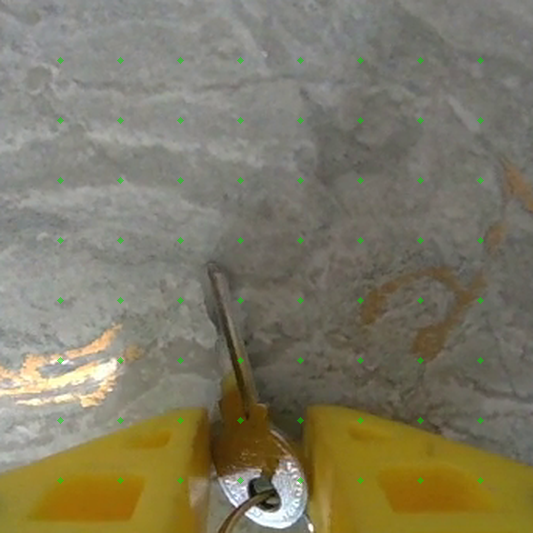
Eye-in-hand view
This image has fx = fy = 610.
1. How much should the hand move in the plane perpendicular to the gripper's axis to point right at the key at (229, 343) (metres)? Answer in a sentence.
Go 0.005 m to the left and 0.015 m up.
